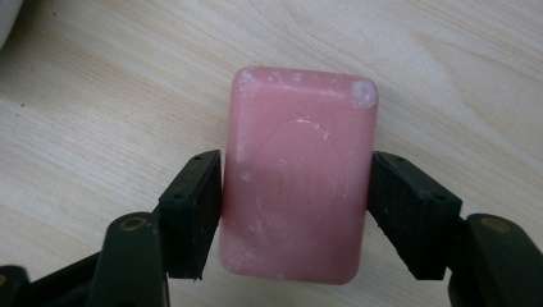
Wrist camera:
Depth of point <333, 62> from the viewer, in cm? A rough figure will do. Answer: Roughly 12 cm.
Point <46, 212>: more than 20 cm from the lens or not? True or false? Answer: false
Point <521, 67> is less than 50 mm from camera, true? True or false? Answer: false
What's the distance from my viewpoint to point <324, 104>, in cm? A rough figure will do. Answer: Roughly 8 cm from the viewpoint.
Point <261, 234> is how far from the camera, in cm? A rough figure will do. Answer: The depth is 9 cm.
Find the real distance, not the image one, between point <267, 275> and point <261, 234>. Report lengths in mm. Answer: Approximately 14 mm.
